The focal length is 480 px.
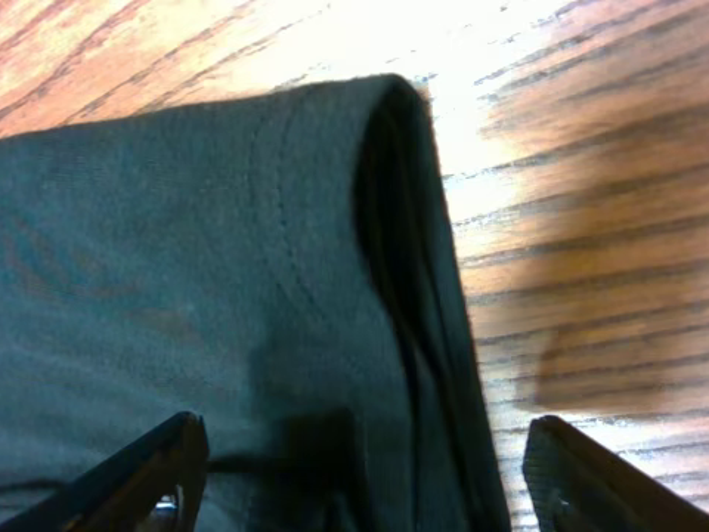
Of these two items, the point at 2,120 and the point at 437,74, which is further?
the point at 2,120

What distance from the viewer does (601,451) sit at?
0.239 feet

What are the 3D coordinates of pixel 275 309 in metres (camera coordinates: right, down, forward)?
(-0.018, 0.010, 0.111)

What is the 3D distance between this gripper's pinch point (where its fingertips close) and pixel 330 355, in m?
0.02

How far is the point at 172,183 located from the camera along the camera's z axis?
0.11 meters

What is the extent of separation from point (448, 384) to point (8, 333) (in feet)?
0.42

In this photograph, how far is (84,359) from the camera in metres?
0.14

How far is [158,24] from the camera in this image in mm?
105

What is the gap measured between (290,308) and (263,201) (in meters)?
0.03

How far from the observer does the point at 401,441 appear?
11.4 centimetres

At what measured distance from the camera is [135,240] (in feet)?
0.38

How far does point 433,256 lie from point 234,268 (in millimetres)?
45

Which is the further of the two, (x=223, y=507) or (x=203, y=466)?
(x=223, y=507)

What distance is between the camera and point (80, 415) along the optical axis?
0.15 meters

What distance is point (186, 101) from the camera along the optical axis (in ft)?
0.36

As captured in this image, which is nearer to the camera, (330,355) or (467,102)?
(467,102)

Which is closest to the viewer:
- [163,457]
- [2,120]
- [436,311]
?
[163,457]

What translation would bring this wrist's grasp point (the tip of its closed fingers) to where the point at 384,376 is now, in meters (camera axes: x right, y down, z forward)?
(0.005, -0.010, 0.013)

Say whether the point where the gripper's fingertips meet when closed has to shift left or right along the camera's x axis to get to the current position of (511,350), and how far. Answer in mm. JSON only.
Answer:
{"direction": "right", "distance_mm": 32}

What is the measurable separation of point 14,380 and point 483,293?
0.14m

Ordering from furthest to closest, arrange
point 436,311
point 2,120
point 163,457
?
point 2,120
point 436,311
point 163,457

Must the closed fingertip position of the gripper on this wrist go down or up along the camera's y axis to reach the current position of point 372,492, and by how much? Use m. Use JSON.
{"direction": "down", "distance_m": 0.023}

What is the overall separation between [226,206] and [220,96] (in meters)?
0.02

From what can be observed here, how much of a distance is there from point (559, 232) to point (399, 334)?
3.9 cm

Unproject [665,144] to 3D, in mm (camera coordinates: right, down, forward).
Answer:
(55, -21, 82)

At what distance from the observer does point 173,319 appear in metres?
0.12

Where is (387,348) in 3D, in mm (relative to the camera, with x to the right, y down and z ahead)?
(7, 18, 105)
